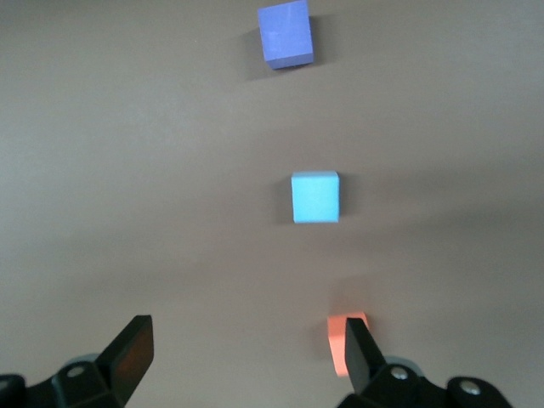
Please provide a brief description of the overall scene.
Plain coloured blocks in blue, light blue and orange rest on a smooth greyish surface and cast soft shadows. Black gripper parts are visible along the lower edge, and one of them partly covers the orange block.
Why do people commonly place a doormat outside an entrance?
A doormat allows people to wipe dirt and moisture from their shoes before entering.
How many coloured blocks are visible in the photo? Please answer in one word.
Three
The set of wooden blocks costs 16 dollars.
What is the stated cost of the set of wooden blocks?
The set of wooden blocks costs 16 dollars.
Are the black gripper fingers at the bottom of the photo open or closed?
They are open.
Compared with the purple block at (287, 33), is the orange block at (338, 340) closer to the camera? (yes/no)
no
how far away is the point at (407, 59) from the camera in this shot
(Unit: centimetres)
43.6 centimetres
